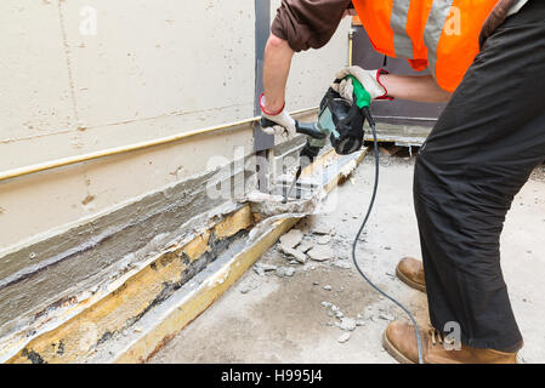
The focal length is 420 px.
What is the depth value of the brown leather work boot at (436, 348), in cm? Tell me briefly. -> About 92.9 centimeters from the camera.
For the surface at (367, 91) and the surface at (30, 257), which is farther from the camera? Tell me briefly. -> The surface at (367, 91) is farther.
ok so the surface at (531, 81) and the surface at (149, 76), which one is further away from the camera in this shot
Tell me briefly. -> The more distant is the surface at (149, 76).
Please compute the straight-line distance between the brown leather work boot at (436, 348) and the surface at (149, 76). [cm] Tell me briefly. -> Looks like 90.5 centimeters.
